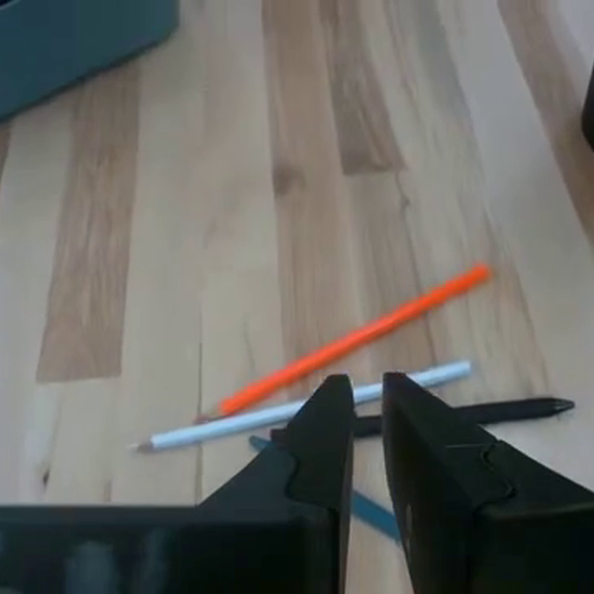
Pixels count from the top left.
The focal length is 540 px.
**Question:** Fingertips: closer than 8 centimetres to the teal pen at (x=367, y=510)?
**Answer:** no

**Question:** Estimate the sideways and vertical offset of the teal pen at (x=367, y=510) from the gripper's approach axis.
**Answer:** right: 1.3 centimetres, down: 11.9 centimetres

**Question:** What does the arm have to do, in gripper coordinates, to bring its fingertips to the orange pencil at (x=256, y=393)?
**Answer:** left: 4.1 centimetres, down: 8.4 centimetres, forward: 14.2 centimetres

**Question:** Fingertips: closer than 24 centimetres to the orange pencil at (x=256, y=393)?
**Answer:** yes

